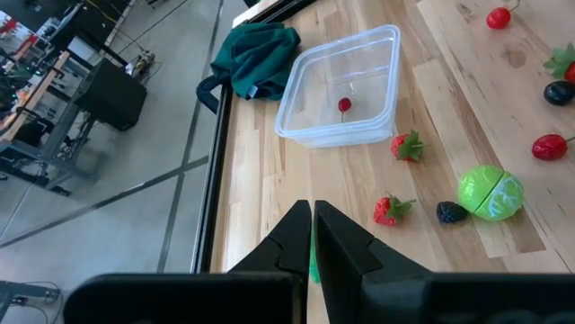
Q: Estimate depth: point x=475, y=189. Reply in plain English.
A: Point x=475, y=189 is at a depth of 0.27 meters.
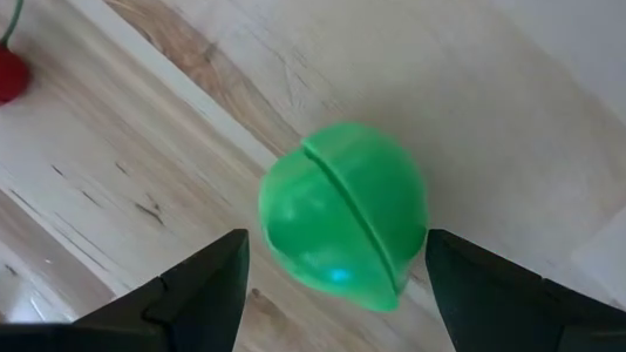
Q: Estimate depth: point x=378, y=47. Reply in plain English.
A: Point x=378, y=47 is at a depth of 0.14 meters.
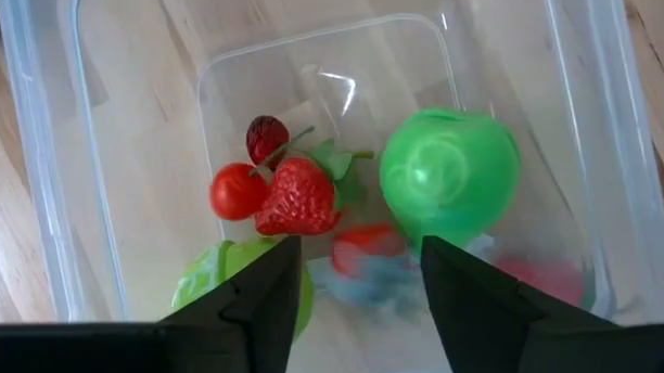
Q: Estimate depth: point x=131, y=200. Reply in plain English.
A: Point x=131, y=200 is at a depth of 0.17 meters.
